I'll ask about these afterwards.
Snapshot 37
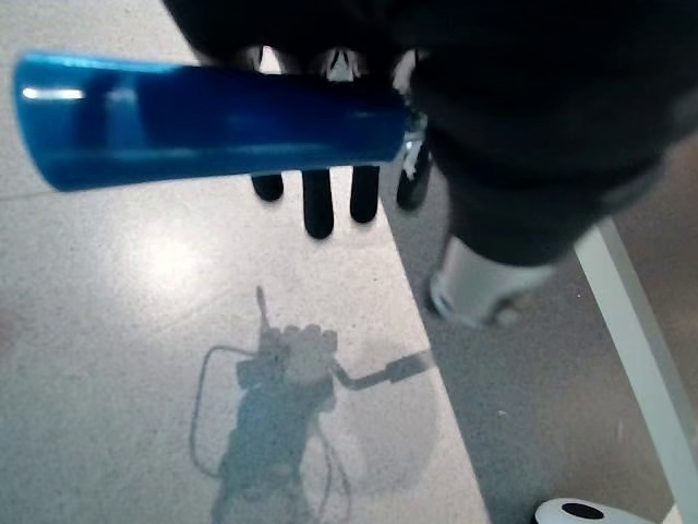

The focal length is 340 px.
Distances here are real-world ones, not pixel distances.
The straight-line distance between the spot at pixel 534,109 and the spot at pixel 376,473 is 386 mm.
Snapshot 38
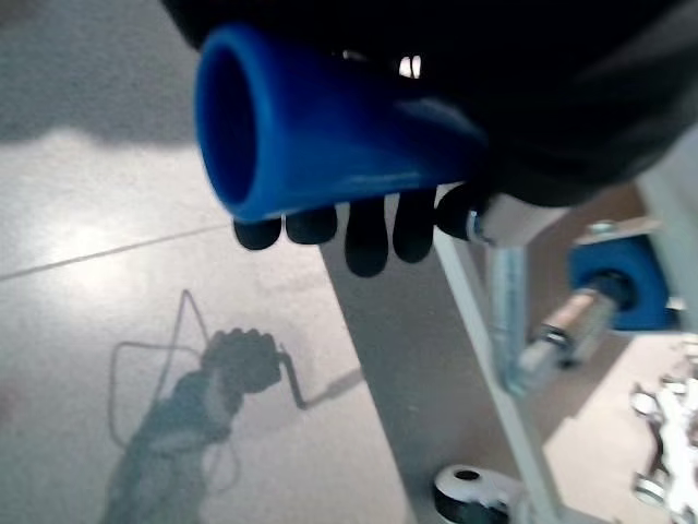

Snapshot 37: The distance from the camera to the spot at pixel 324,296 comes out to 406 mm.
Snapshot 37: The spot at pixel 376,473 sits 369 mm from the camera.
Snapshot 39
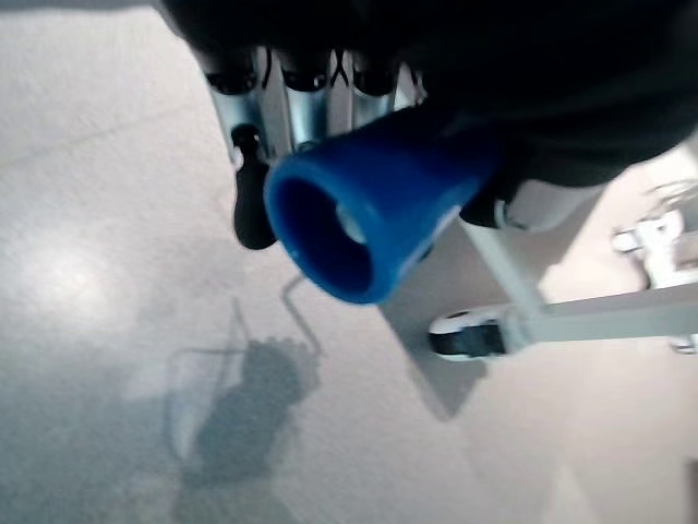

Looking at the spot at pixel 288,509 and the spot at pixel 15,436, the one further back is the spot at pixel 288,509.
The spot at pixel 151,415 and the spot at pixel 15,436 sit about 117 mm from each other.
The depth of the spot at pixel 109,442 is 360 mm.
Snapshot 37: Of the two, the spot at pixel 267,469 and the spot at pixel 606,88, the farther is the spot at pixel 267,469.
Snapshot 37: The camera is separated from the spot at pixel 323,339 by 391 mm.
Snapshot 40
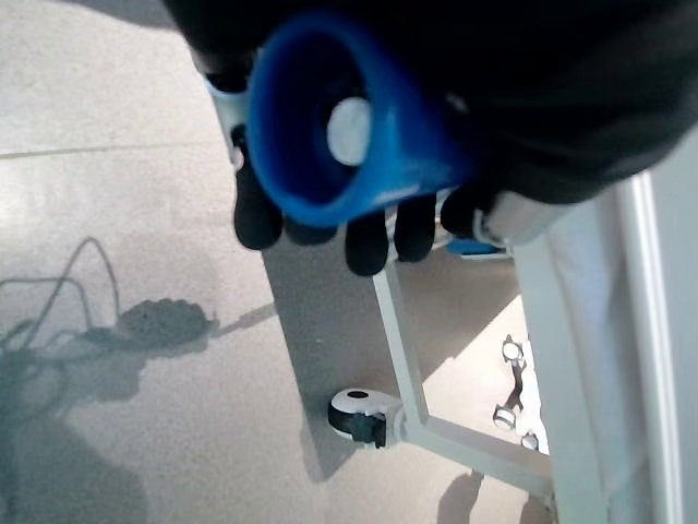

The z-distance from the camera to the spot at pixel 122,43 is 479 mm.
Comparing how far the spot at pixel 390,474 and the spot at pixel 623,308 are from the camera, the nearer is the spot at pixel 623,308.
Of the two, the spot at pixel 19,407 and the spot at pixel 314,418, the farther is the spot at pixel 314,418.
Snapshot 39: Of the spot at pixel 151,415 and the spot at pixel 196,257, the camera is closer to the spot at pixel 151,415.
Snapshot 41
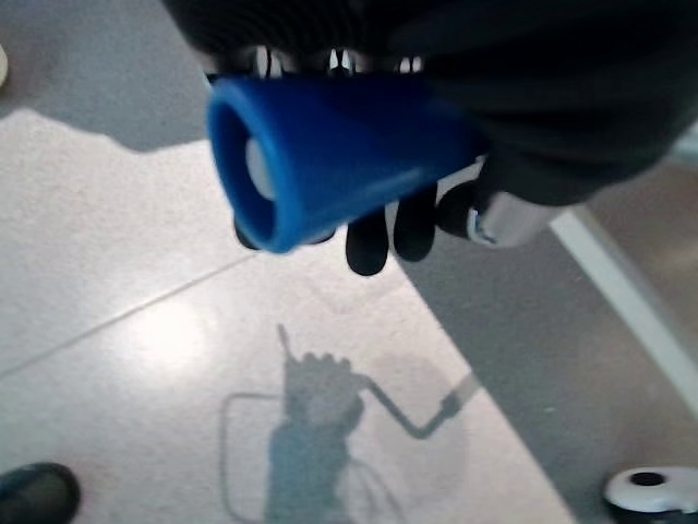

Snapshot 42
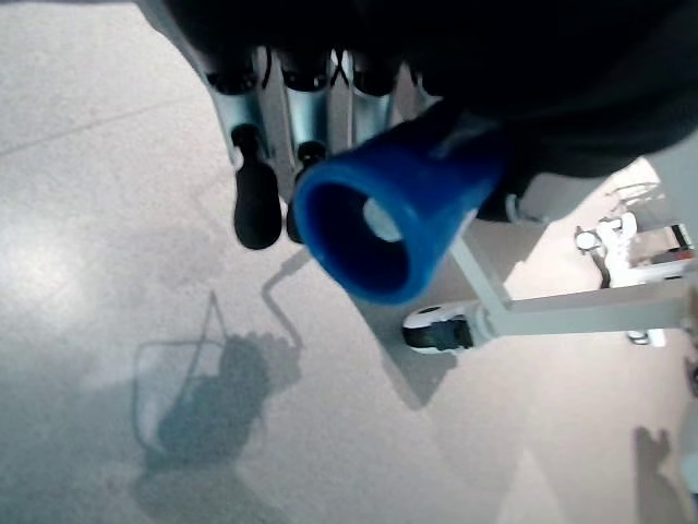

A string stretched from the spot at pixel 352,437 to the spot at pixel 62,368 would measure 372 mm.
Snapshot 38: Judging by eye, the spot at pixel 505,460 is 657 mm from the camera.
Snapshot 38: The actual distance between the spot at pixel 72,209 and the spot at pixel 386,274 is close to 469 mm.
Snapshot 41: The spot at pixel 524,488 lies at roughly 424 mm from the camera.
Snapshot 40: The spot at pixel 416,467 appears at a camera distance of 785 mm.
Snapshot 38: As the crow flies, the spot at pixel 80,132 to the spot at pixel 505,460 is 878 mm.
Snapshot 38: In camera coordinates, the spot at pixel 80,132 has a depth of 462 mm.
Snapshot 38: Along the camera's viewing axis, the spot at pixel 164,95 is 525 mm out.
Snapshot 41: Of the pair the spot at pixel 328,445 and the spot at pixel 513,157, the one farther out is the spot at pixel 328,445.
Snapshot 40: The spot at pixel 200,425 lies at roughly 504 mm from the camera.
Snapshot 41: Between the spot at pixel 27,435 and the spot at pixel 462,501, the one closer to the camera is the spot at pixel 27,435.
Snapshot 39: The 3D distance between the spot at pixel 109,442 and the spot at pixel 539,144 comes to 459 mm.
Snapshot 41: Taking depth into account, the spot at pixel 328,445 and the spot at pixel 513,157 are 384 mm apart.
